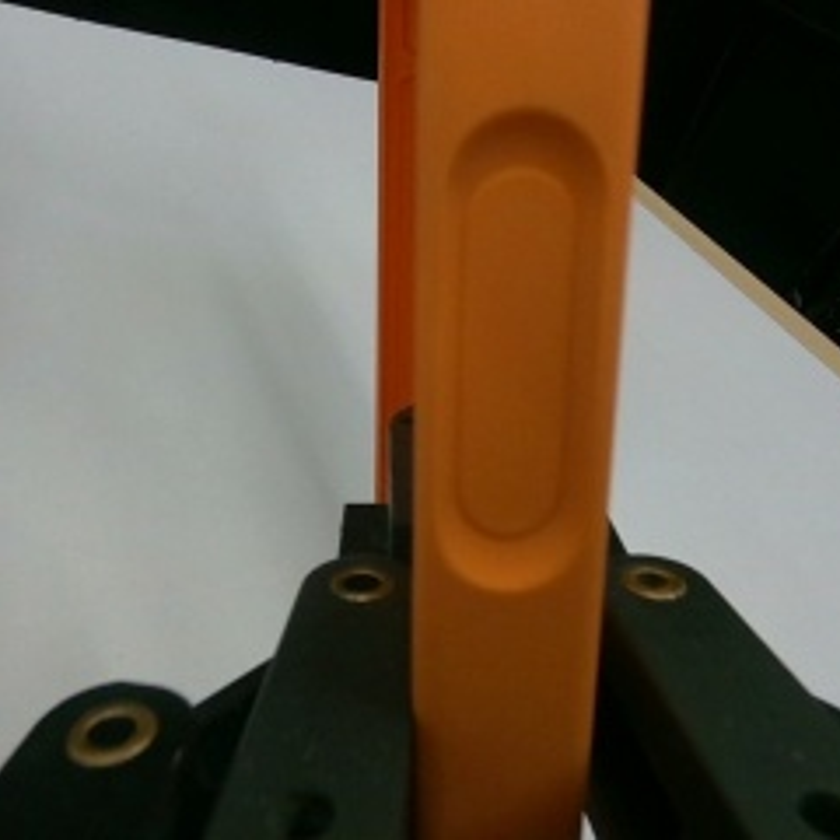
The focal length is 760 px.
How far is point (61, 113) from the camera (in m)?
0.36
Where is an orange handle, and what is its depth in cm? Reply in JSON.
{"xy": [530, 61], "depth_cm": 4.2}
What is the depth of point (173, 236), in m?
0.32
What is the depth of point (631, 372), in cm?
36.1
